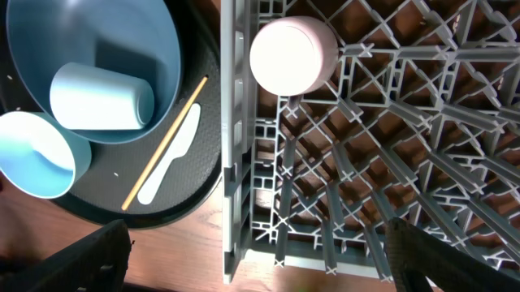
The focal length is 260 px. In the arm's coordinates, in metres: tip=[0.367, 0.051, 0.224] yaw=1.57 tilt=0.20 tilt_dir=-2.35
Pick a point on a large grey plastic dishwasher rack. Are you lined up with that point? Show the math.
Large grey plastic dishwasher rack: pixel (434, 185)
Spot straight below the gripper: (286, 119)
Gap right in the picture ≈ 0.172 m
Gap up in the picture ≈ -0.069 m
Picture right, in the arm's axes = (cos(yaw), sin(yaw)) = (cos(1.57), sin(1.57)) = (0.001, 1.000)
Picture up, in the arm's axes = (-sin(yaw), cos(yaw)) = (-1.000, 0.001)
Move = gap right · picture right + gap up · picture up = 0.172 · (0.001, 1.000) + (-0.069) · (-1.000, 0.001) = (0.069, 0.172) m
New position = tip + move = (0.367, 0.051) + (0.069, 0.172) = (0.436, 0.223) m
Distance to move = √(0.069² + 0.172²) = 0.185 m
Lined up (within 0.02 m)? 0.185 ≥ 0.02, so no
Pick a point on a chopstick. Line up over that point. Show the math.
Chopstick: pixel (177, 122)
Spot straight below the gripper: (286, 119)
Gap right in the picture ≈ -0.137 m
Gap up in the picture ≈ -0.007 m
Picture right, in the arm's axes = (cos(yaw), sin(yaw)) = (cos(1.57), sin(1.57)) = (0.001, 1.000)
Picture up, in the arm's axes = (-sin(yaw), cos(yaw)) = (-1.000, 0.001)
Move = gap right · picture right + gap up · picture up = -0.137 · (0.001, 1.000) + (-0.007) · (-1.000, 0.001) = (0.007, -0.137) m
New position = tip + move = (0.367, 0.051) + (0.007, -0.137) = (0.374, -0.086) m
Distance to move = √(0.007² + (-0.137)²) = 0.137 m
Already lined up (within 0.02 m)? 0.137 ≥ 0.02, so no
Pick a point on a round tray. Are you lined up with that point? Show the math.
Round tray: pixel (94, 198)
Spot straight below the gripper: (286, 119)
Gap right in the picture ≈ -0.288 m
Gap up in the picture ≈ -0.133 m
Picture right, in the arm's axes = (cos(yaw), sin(yaw)) = (cos(1.57), sin(1.57)) = (0.001, 1.000)
Picture up, in the arm's axes = (-sin(yaw), cos(yaw)) = (-1.000, 0.001)
Move = gap right · picture right + gap up · picture up = -0.288 · (0.001, 1.000) + (-0.133) · (-1.000, 0.001) = (0.133, -0.288) m
New position = tip + move = (0.367, 0.051) + (0.133, -0.288) = (0.500, -0.237) m
Distance to move = √(0.133² + (-0.288)²) = 0.317 m
Lined up (within 0.02 m)? 0.317 ≥ 0.02, so no
